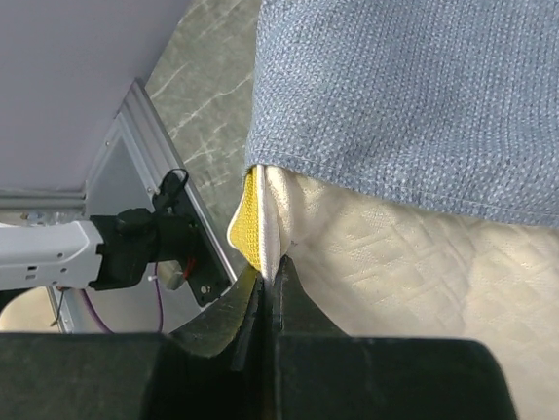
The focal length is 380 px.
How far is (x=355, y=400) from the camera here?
0.03 meters

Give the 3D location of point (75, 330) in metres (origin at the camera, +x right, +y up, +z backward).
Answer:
(-0.453, -0.268, -0.846)

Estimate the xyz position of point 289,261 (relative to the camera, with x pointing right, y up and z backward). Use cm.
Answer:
(0.4, -1.8, -13.6)

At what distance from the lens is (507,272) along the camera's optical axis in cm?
17.9

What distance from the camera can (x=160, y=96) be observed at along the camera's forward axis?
2.015 feet

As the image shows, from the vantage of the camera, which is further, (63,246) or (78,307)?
(78,307)

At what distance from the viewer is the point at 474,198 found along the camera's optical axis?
0.518 feet

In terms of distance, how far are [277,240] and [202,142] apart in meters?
0.44

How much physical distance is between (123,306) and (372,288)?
2.086 ft

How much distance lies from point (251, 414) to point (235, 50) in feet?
1.65

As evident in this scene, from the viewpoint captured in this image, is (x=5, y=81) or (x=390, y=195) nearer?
(x=390, y=195)

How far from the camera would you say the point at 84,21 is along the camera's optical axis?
0.54 metres

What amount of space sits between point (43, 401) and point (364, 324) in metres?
0.16

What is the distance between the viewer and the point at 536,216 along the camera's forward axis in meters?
0.16

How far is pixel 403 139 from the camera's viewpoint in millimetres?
160

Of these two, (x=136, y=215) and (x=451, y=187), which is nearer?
(x=451, y=187)

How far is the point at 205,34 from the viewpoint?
0.54 meters
